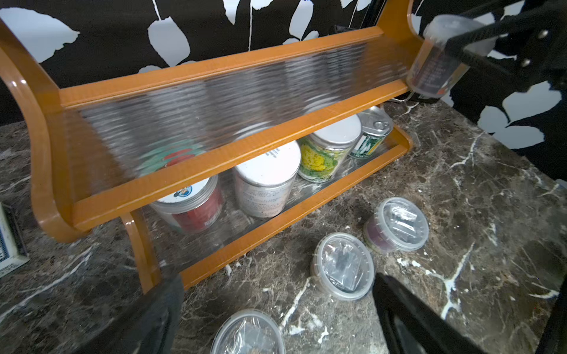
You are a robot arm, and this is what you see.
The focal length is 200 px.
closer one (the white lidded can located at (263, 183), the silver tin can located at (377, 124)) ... The white lidded can.
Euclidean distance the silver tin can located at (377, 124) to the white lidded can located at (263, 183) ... 24.4 cm.
